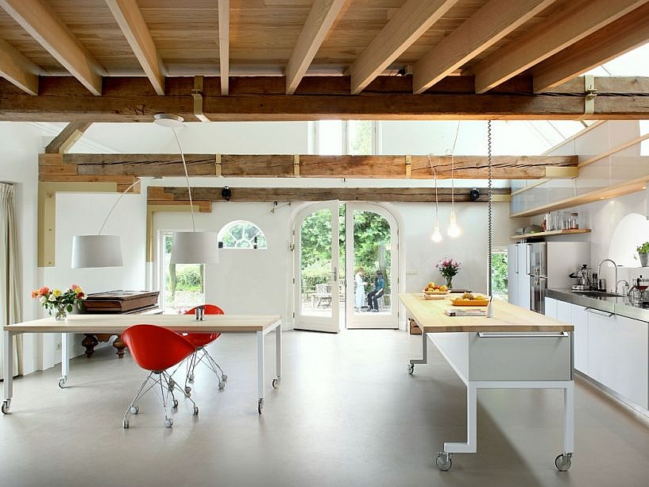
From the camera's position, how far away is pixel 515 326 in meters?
3.63

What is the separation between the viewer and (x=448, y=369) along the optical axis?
6.45m

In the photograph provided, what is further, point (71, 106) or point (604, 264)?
point (604, 264)

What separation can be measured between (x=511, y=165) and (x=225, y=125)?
5172 mm

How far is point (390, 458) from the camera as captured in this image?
3701mm

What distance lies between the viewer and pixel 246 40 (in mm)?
3075

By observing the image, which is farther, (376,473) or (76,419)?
(76,419)

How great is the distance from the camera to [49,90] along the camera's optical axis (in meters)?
3.53

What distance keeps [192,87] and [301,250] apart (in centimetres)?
647

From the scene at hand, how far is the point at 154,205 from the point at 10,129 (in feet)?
12.4

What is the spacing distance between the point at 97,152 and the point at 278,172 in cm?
304

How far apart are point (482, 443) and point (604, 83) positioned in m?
2.63

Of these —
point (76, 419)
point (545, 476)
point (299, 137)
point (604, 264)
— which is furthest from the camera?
point (299, 137)

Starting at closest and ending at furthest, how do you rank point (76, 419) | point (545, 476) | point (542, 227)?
point (545, 476)
point (76, 419)
point (542, 227)

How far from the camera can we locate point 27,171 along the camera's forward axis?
20.3ft

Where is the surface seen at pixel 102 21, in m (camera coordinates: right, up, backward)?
(-1.15, 1.15, -2.81)

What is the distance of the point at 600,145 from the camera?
19.9ft

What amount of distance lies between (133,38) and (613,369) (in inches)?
194

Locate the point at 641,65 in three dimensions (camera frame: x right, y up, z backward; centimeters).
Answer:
(323, 181, -554)

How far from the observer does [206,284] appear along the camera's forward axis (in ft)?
32.1

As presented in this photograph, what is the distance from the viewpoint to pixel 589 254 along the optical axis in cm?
702

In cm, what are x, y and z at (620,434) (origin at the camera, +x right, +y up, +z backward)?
(229, -147, -420)
